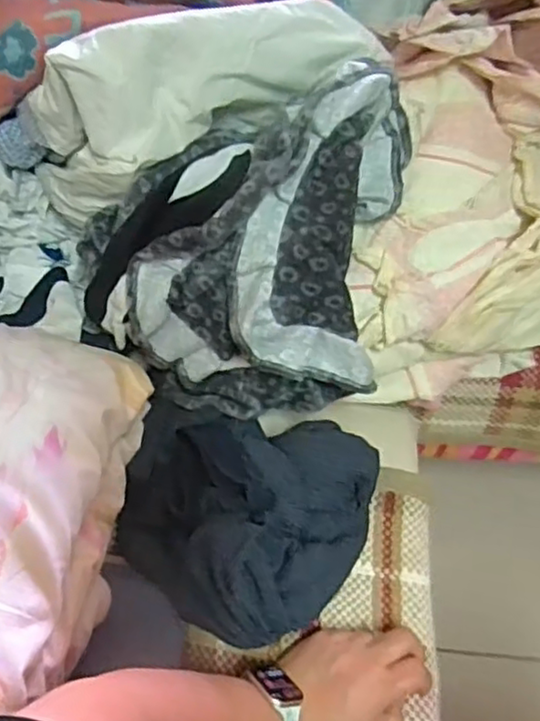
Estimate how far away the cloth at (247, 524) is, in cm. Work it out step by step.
Opposite edges: (125, 494), (367, 537)
True size ≈ 22.8 cm
Size in pixels = √((367 - 125)² + (537 - 494)²) = 246 px
Focal length ≈ 660 px
Distance from the camera = focal length × true size / size in pixels = 660 × 22.8 / 246 = 61.2 cm
